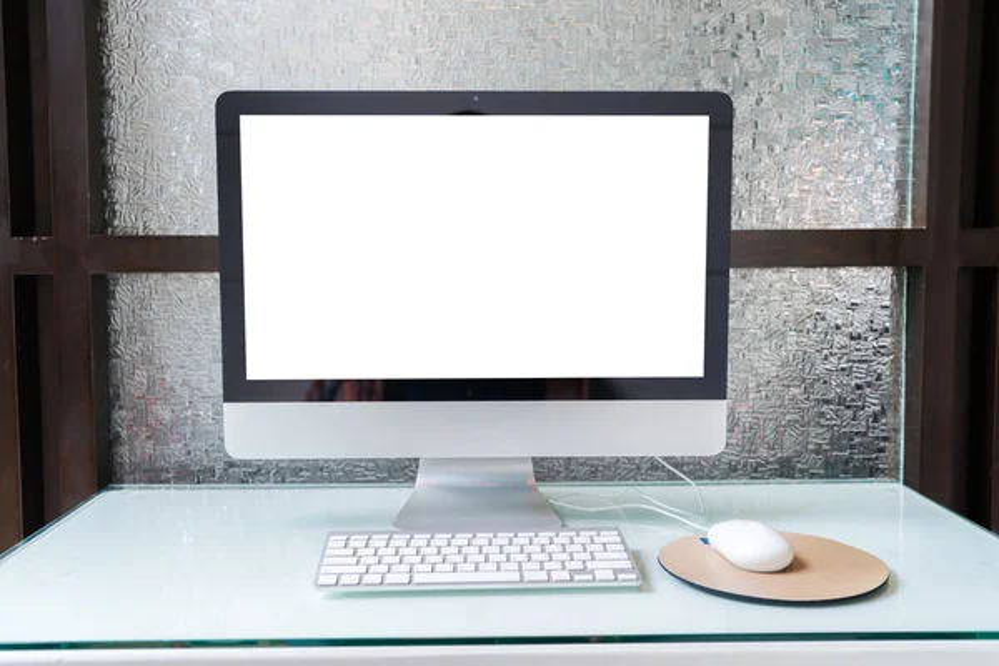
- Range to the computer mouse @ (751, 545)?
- 103.1cm
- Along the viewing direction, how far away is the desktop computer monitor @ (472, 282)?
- 114.8cm
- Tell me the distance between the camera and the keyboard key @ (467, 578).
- 98.3cm
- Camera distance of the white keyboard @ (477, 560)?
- 101.2cm
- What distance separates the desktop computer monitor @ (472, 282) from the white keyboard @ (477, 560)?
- 28.9cm
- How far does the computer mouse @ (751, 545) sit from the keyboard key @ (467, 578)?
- 26.3cm
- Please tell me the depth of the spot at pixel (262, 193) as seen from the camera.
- 113.9cm
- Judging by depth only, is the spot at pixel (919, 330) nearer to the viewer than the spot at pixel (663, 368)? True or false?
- False
